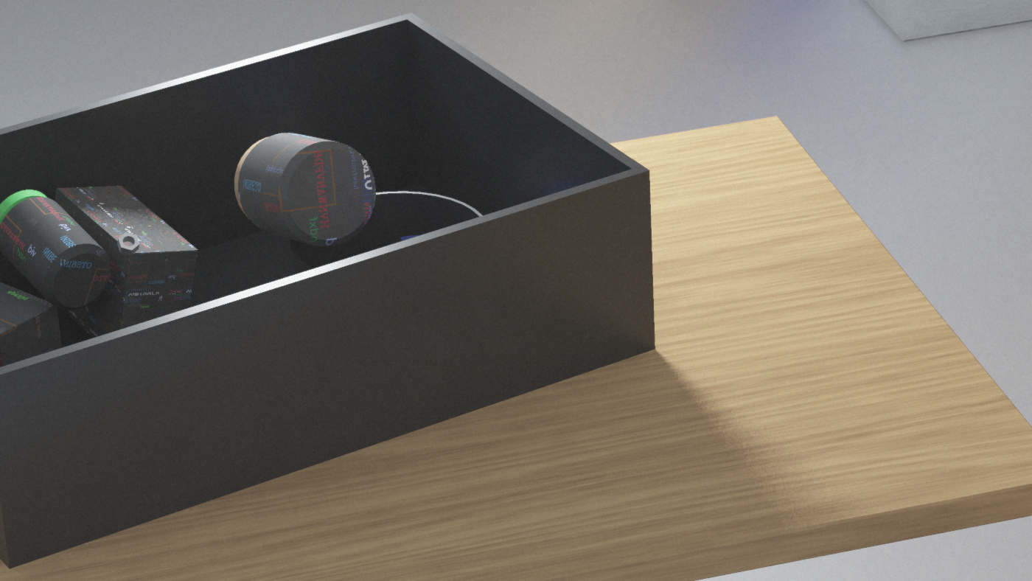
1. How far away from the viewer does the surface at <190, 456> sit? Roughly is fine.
2.9 metres
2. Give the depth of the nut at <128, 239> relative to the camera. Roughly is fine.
3.1 metres
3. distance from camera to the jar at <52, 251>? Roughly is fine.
3.0 metres
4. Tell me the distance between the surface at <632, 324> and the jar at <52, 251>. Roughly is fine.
0.5 metres
